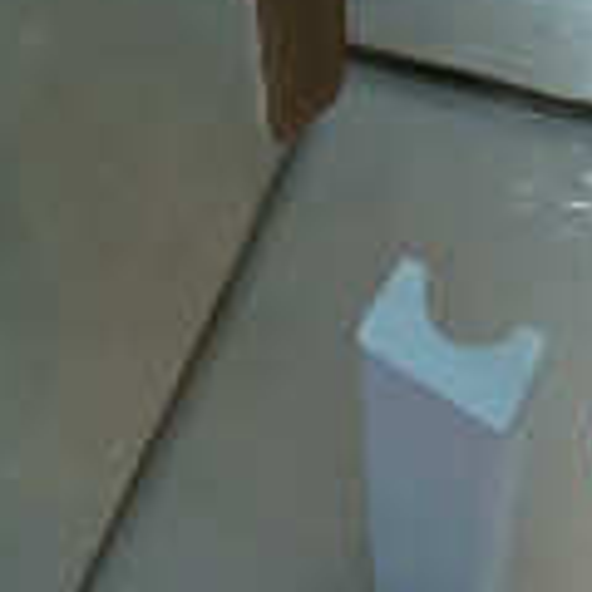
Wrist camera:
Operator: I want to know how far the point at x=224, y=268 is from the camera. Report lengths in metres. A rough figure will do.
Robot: 0.32
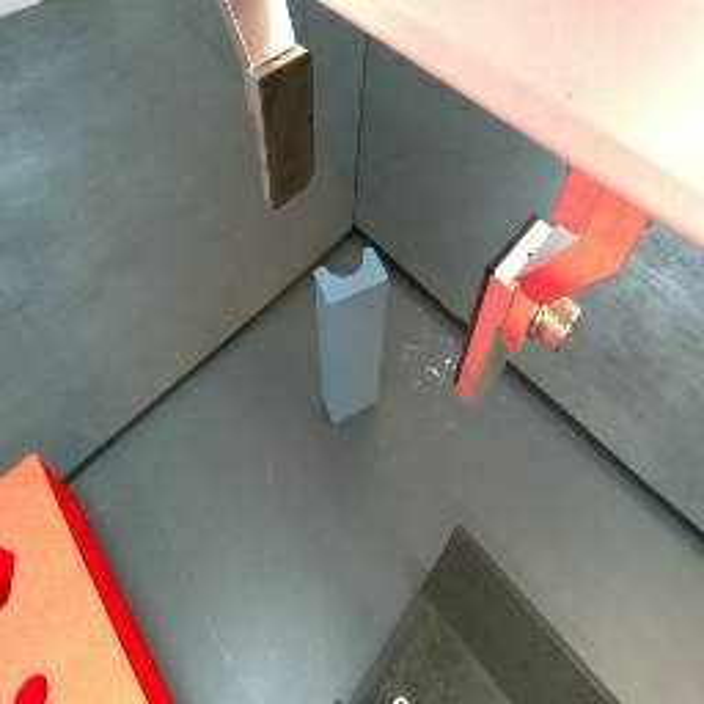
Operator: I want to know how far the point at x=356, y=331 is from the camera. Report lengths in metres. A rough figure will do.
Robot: 0.27
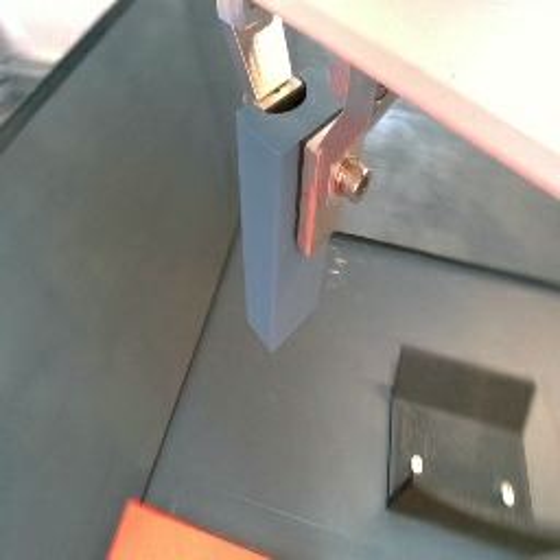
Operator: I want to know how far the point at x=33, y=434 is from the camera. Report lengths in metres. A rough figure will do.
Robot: 0.25
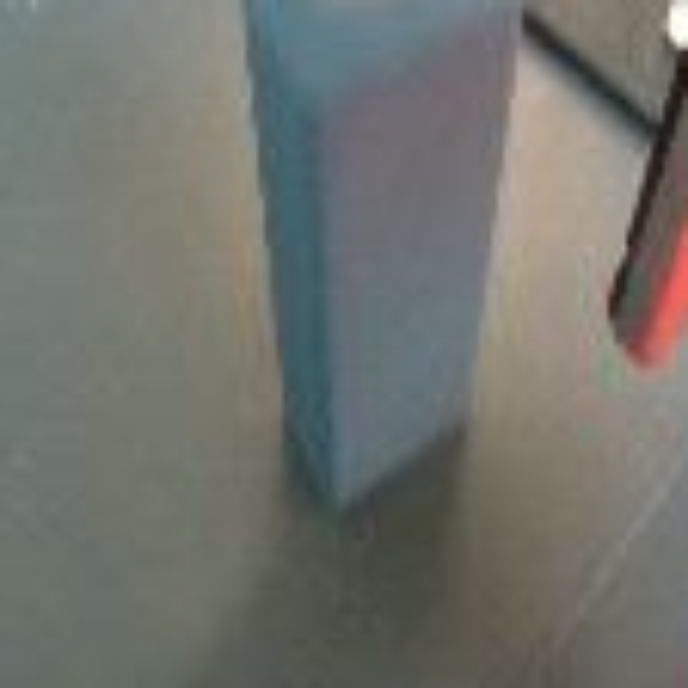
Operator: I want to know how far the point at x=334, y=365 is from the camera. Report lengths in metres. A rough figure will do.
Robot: 0.18
